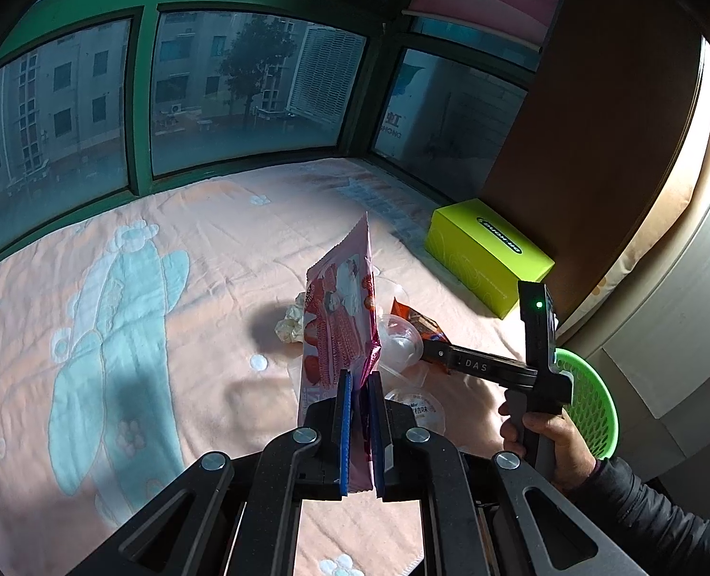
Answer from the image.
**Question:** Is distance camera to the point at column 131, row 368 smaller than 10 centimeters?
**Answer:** no

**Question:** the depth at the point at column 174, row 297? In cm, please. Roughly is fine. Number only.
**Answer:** 33

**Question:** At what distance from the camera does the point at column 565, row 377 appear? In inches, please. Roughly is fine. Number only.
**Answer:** 8

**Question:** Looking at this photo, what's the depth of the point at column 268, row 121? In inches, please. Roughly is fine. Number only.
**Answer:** 25

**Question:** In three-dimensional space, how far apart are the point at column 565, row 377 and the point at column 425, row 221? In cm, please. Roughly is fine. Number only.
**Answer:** 49

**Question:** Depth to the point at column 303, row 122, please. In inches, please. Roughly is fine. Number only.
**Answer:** 27

